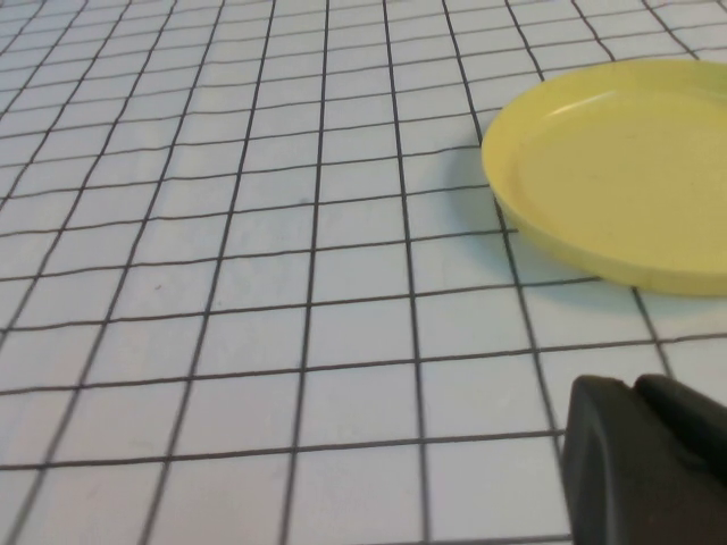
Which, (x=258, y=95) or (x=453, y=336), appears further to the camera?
(x=258, y=95)

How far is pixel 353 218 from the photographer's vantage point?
368 mm

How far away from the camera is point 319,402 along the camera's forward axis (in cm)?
27.9

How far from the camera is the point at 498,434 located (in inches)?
10.10

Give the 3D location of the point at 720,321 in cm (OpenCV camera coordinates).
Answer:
(14.6, 1.6, 27.9)

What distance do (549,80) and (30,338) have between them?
1.036ft

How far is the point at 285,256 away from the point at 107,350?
9.7 cm

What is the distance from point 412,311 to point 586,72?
202 mm

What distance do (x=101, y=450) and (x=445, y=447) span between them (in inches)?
5.37

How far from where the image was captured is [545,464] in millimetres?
244

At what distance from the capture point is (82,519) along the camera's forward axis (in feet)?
0.83

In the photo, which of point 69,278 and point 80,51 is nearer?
point 69,278

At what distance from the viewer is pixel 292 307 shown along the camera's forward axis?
32.4 cm

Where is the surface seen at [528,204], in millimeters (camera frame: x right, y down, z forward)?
(86, -39, 349)

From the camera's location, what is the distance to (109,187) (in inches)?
16.62

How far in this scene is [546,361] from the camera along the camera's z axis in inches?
10.94

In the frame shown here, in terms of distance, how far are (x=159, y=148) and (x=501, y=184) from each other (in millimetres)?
228

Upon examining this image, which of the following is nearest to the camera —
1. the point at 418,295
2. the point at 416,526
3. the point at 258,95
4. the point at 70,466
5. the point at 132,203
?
the point at 416,526

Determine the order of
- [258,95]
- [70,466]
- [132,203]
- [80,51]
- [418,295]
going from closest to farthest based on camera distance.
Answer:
[70,466]
[418,295]
[132,203]
[258,95]
[80,51]

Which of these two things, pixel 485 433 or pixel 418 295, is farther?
pixel 418 295

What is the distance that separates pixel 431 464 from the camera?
0.823 feet

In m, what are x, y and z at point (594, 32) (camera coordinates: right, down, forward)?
(0.164, -0.174, 0.481)
